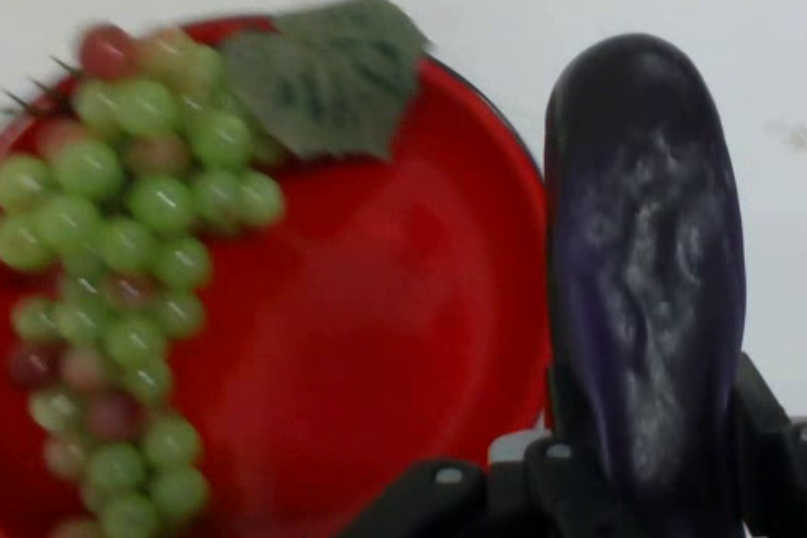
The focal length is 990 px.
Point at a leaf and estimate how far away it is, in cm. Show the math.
Location: (328, 84)
Endpoints: (247, 107), (416, 67)
Span in pixels = √((416 − 247)² + (107 − 67)²) = 174 px
Actual span ≈ 7.1 cm
Distance = focal length × actual span / span in pixels = 990 × 7.1 / 174 = 40.4 cm
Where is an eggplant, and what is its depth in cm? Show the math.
Location: (645, 218)
Endpoints: (549, 307), (746, 298)
Span in pixels = √((746 − 549)² + (307 − 298)²) = 197 px
Actual span ≈ 3.5 cm
Distance = focal length × actual span / span in pixels = 990 × 3.5 / 197 = 17.6 cm
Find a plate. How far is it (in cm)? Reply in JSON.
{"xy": [376, 338], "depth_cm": 40.5}
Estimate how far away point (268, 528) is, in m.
0.379
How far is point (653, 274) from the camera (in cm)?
17.3
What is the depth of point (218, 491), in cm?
38.3
